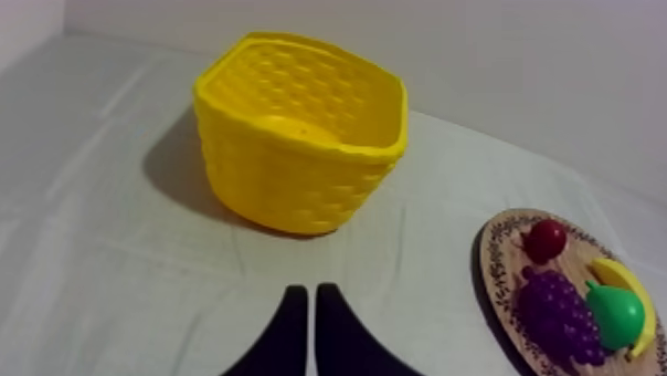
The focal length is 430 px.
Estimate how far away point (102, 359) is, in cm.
26.1
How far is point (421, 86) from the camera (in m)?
0.678
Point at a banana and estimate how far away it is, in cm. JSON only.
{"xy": [614, 274], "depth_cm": 45.8}
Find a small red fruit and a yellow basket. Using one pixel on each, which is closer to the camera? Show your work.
Small red fruit: at (544, 241), depth ≈ 45.9 cm
Yellow basket: at (300, 106), depth ≈ 54.0 cm
Comparison: 45.9 < 54.0
Answer: small red fruit
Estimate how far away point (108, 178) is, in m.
0.401
